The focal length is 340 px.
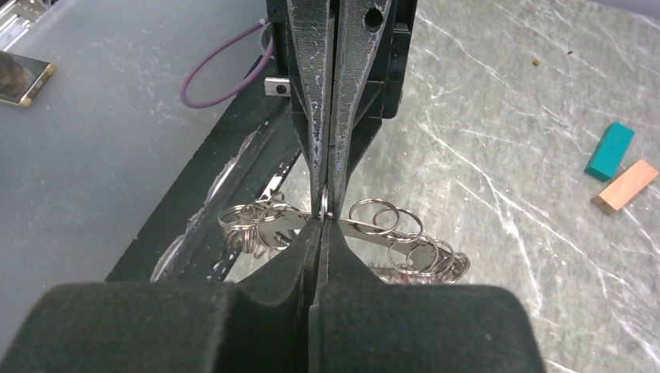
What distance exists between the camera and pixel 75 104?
0.481 metres

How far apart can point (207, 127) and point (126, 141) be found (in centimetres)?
10.8

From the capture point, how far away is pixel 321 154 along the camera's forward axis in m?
0.138

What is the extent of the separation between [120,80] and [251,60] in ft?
0.628

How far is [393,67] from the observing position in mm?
176

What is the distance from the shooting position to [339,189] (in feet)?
0.455

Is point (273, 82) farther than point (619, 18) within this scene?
No

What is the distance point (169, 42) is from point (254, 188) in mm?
283

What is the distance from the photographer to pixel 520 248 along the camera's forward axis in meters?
0.369

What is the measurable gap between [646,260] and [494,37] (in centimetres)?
33.6

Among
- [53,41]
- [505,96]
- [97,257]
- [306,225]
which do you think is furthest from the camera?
[53,41]

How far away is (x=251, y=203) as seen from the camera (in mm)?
384

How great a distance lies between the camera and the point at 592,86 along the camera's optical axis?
44.1cm

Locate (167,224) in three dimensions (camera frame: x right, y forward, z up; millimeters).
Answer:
(-190, 401, -44)

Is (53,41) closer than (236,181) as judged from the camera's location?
No

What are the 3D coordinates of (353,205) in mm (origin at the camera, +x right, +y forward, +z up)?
(27, 401, -22)

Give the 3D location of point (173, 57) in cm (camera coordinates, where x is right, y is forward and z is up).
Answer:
(-23.1, 50.2, 19.0)

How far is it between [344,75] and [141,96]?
44.3cm

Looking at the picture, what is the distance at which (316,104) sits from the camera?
138 millimetres

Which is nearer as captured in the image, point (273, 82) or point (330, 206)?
point (330, 206)

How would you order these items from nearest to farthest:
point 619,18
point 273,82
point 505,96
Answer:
point 273,82 < point 505,96 < point 619,18

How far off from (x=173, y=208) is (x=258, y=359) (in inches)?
15.89

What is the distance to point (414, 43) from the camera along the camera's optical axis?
0.488 m
